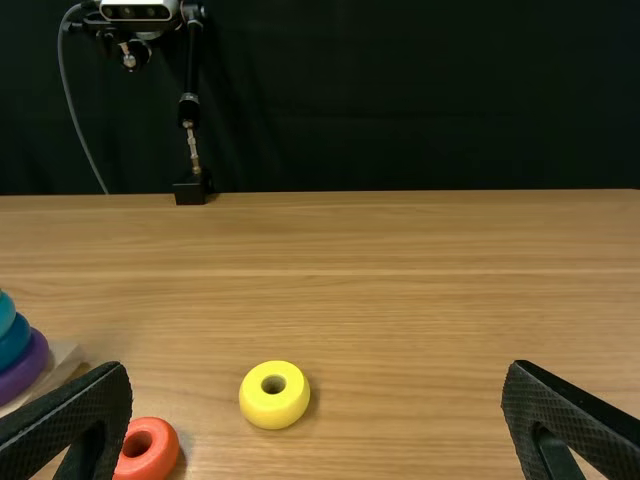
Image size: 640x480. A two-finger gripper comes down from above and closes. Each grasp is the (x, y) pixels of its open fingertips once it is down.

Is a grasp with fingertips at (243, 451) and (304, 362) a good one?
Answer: Yes

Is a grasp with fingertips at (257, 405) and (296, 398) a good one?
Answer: No

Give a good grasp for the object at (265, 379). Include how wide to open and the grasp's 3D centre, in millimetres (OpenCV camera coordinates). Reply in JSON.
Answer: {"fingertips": [[226, 410], [325, 393]], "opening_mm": 70, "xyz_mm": [-26, 113, 274]}

